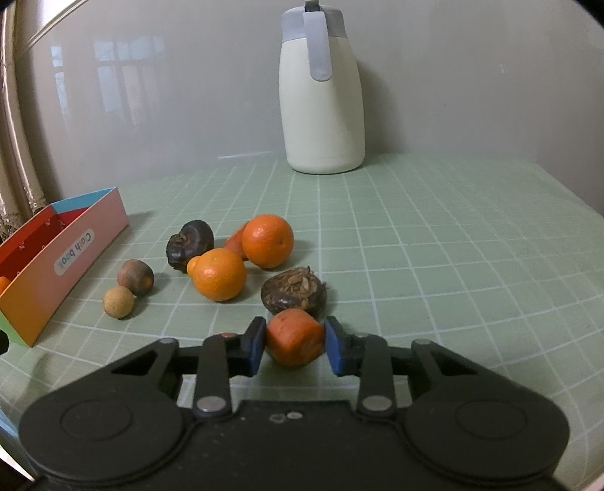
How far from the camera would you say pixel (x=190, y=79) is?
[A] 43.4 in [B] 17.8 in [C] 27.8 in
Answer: [B]
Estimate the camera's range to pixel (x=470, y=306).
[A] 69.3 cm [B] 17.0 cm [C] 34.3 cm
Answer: [B]
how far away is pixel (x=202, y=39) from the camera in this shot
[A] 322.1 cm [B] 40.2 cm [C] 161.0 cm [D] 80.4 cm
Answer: [B]
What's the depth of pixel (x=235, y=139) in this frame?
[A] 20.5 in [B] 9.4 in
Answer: [A]
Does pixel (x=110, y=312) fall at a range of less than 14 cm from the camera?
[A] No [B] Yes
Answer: [A]
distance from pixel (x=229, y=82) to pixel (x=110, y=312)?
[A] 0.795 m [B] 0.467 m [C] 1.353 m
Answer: [B]
